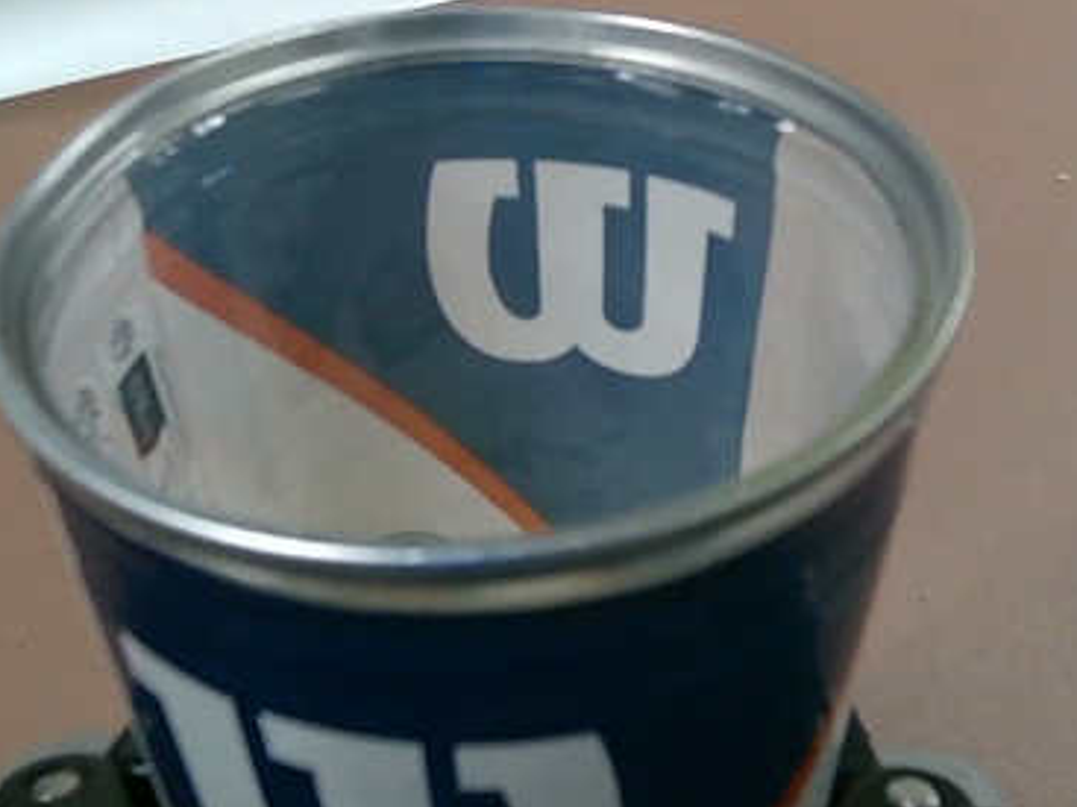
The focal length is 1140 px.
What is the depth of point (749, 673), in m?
0.087
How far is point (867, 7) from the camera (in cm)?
63.2
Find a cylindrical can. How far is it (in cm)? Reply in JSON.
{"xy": [456, 368], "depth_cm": 14.9}
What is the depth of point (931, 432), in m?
0.372
